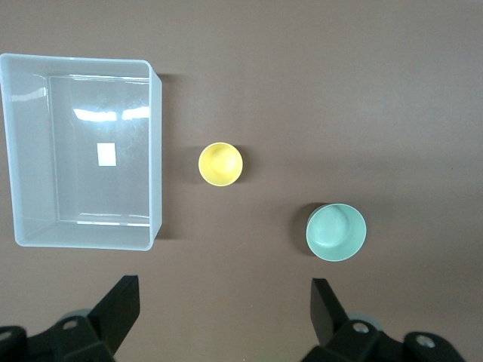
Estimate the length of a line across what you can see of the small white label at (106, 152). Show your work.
Actual size: about 4.4 cm
Opposite edges: (106, 143), (106, 165)
Size in pixels = 165 - 143 = 22 px
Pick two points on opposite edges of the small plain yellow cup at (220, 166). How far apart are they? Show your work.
Actual size: about 8.5 cm
Opposite edges: (220, 142), (220, 185)
Size in pixels = 185 - 142 = 43 px
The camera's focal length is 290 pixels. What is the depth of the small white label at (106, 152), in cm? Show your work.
Distance from the camera = focal length * actual size / size in pixels = 290 * 4.4 / 22 = 58.0 cm
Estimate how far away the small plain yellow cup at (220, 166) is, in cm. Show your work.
Distance from the camera = focal length * actual size / size in pixels = 290 * 8.5 / 43 = 57.3 cm
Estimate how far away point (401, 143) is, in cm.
59.4
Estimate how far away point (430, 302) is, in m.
0.655
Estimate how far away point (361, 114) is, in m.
0.582
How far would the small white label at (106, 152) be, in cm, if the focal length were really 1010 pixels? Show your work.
Distance from the camera = focal length * actual size / size in pixels = 1010 * 4.4 / 22 = 202.0 cm
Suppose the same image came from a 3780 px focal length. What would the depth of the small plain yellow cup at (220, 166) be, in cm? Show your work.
Distance from the camera = focal length * actual size / size in pixels = 3780 * 8.5 / 43 = 747.2 cm
